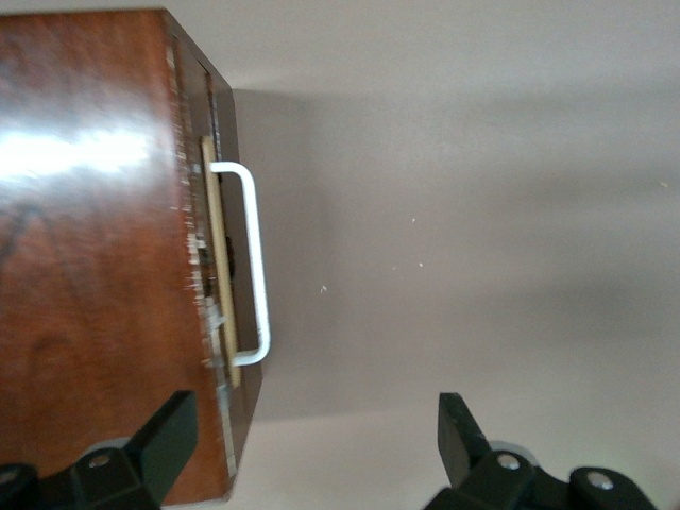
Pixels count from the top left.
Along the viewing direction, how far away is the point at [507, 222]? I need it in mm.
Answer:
505mm, roughly.
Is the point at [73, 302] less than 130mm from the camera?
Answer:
No
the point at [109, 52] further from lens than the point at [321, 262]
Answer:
No
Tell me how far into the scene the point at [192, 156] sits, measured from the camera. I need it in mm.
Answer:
It's about 278mm away.
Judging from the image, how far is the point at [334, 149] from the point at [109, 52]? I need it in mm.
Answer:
It comes to 263mm.
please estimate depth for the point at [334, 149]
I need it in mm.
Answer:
I'd say 477mm.
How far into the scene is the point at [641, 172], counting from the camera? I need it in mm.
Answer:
It's roughly 505mm from the lens.
